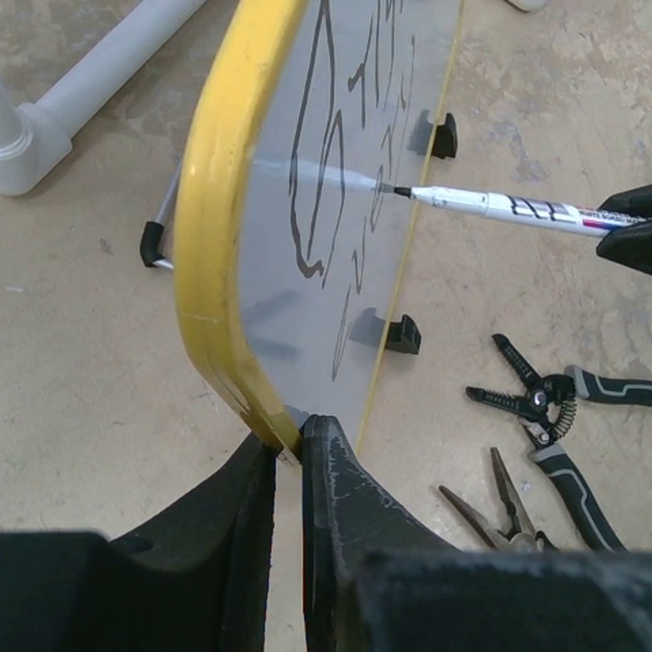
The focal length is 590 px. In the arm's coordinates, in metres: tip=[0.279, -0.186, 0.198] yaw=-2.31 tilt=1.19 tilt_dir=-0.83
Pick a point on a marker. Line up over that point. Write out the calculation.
Marker: pixel (500, 207)
Where the gripper would land: (240, 483)
Offset right in the image ≈ 0.078 m
Offset up in the image ≈ 0.089 m
Image right, in the arm's axes = (cos(yaw), sin(yaw)) = (cos(-2.31), sin(-2.31)) = (-0.674, -0.739)
Image up, in the arm's axes = (-sin(yaw), cos(yaw)) = (0.739, -0.674)
Move = offset right * image right + offset up * image up = 0.078 * (-0.674, -0.739) + 0.089 * (0.739, -0.674) = (0.013, -0.118) m
Goal = tip + move = (0.279, -0.186) + (0.013, -0.118) = (0.292, -0.304) m
Length of the move = sqrt(0.013^2 + (-0.118)^2) = 0.119 m
Lined up before the move (within 0.02 m)? 0.119 >= 0.02, so no
